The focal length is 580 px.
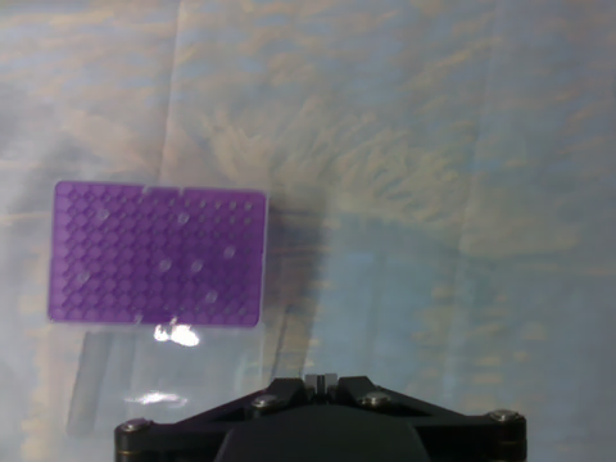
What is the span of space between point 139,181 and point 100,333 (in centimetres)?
10.2

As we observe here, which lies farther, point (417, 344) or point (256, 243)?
point (417, 344)

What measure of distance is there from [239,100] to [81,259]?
140mm

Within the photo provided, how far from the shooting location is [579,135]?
392 millimetres

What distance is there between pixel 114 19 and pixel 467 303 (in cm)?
29.9

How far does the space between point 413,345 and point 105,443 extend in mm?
213

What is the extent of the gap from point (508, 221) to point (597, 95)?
10.6 cm

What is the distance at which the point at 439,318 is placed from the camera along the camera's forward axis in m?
0.394

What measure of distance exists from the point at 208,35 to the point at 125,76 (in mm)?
60

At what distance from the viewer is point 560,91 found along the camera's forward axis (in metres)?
0.391

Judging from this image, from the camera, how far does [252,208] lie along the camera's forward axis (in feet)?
1.126

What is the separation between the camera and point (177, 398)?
38.8 centimetres

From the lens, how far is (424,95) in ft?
1.275

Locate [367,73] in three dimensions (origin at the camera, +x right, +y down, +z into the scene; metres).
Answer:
(0.040, -0.105, 0.387)

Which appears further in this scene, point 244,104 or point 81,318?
point 244,104

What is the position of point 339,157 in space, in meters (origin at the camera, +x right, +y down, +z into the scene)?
(0.021, -0.050, 0.388)

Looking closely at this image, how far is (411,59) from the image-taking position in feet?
1.272

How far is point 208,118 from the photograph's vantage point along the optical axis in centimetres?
38.4

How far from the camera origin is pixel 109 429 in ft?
1.273

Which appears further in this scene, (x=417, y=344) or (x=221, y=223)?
(x=417, y=344)

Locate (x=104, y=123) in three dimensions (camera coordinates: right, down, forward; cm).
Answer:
(-13.1, -6.9, 38.1)
